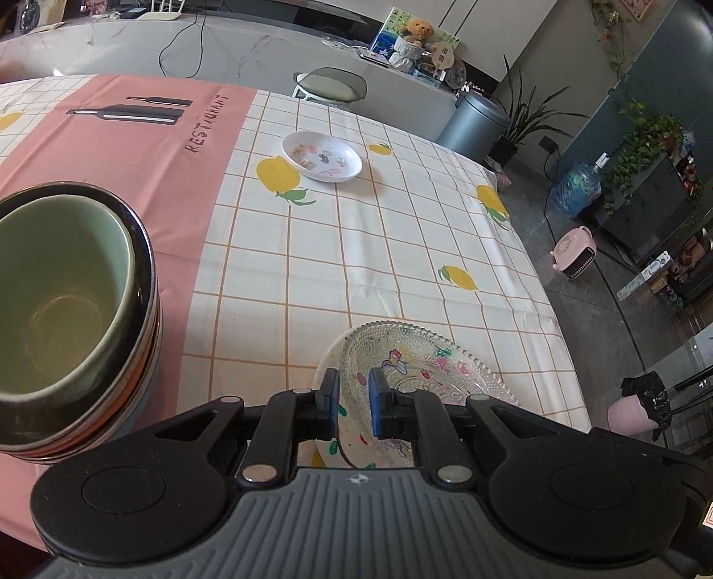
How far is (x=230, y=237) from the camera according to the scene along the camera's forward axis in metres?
0.250

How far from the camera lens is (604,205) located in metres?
1.929

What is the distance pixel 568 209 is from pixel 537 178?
0.313m

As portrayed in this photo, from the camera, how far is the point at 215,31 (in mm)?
939

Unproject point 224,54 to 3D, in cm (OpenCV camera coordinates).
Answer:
(-55.6, -102.5, 103.7)

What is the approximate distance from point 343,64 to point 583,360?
1.565 meters

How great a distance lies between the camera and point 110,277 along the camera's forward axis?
12.0 cm

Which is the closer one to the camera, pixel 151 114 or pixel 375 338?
pixel 375 338

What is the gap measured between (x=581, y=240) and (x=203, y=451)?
1.626m

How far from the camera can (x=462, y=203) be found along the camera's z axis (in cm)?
44.0

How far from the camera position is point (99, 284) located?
123 millimetres

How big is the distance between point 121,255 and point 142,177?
0.193 metres

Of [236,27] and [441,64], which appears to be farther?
[441,64]

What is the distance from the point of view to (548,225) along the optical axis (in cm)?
167.6

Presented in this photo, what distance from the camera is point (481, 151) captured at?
1.347m

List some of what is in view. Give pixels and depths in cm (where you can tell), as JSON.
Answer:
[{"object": "lemon-check tablecloth", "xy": [379, 250], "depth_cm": 31.0}, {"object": "pink heater", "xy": [575, 254], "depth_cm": 127.1}, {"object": "green bowl", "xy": [67, 290]}, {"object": "grey stool", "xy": [330, 85], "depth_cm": 101.3}, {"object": "clear glass plate", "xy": [428, 370]}, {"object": "white dish", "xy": [323, 156], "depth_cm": 36.2}]

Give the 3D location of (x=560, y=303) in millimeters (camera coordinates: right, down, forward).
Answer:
(858, 23, 1218)

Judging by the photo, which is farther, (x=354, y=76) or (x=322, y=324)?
(x=354, y=76)
